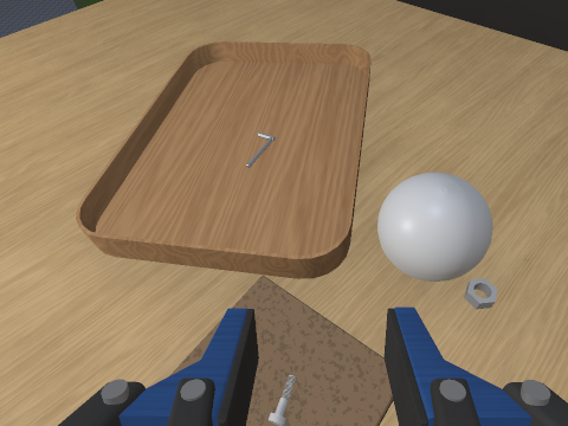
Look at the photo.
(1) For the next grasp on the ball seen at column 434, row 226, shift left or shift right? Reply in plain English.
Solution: To bring the tool in line with the ball seen at column 434, row 226, nudge it right.
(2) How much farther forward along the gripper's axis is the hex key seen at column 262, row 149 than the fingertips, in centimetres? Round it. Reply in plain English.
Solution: The along-axis distance from the fingertips to the hex key seen at column 262, row 149 works out to 24 centimetres.
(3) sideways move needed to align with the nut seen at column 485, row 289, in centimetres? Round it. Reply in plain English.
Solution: To be in line with the nut seen at column 485, row 289, the fingertips should slide 10 centimetres to the right.
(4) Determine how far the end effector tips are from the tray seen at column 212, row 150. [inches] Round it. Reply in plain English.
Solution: Measured from the fingertips, the tray seen at column 212, row 150 is 10 inches away.
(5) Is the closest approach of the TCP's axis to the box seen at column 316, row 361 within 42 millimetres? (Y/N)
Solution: N
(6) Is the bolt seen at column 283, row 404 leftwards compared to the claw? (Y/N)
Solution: Y
